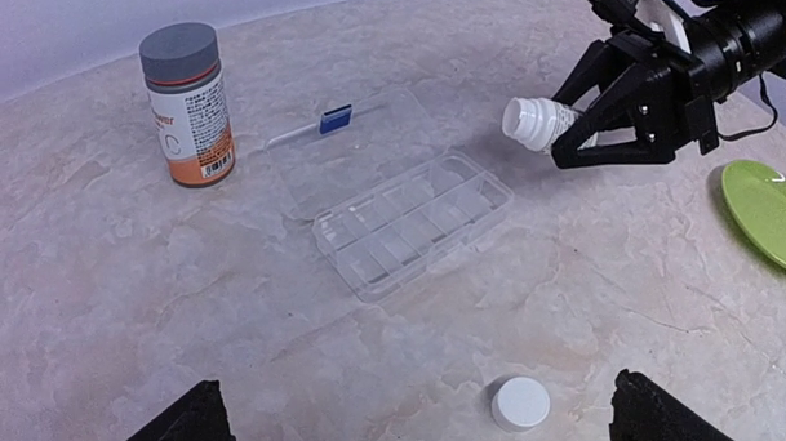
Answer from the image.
Which way should a virtual pan shift the view, right or left, so that the green plate at column 778, row 217 drifts toward the centre?
1. left
2. right

2. right

In a selfie-style mirrored version of this photo, is the green plate at column 778, row 217 on the right side?
1. no
2. yes

1. no

